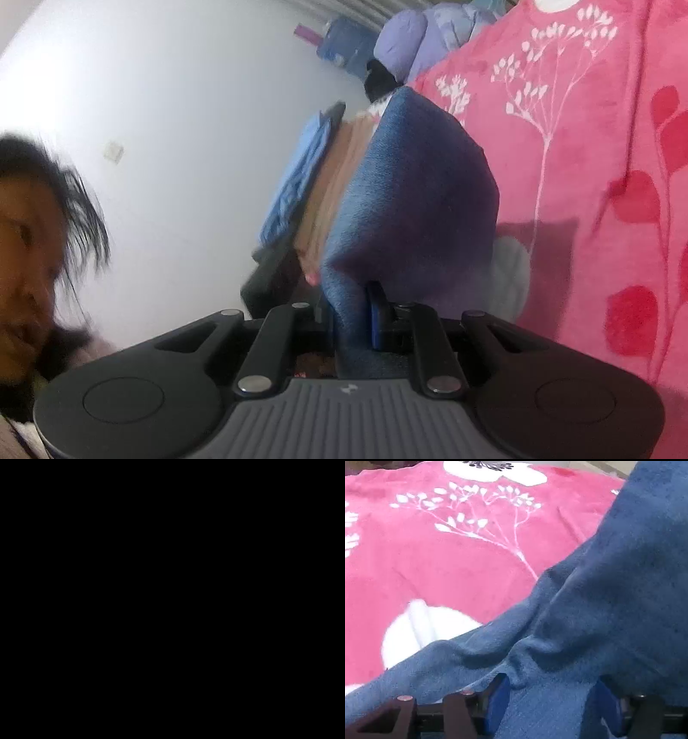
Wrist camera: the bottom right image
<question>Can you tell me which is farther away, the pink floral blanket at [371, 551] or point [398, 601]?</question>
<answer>pink floral blanket at [371, 551]</answer>
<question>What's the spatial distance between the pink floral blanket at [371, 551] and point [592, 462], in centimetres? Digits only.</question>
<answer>144.3</answer>
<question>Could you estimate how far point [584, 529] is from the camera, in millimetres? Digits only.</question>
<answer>374</answer>
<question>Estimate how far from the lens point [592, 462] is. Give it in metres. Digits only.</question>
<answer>1.381</answer>
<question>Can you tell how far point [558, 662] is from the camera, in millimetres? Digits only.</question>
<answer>149</answer>
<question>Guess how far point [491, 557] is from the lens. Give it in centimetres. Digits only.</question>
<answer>27.3</answer>
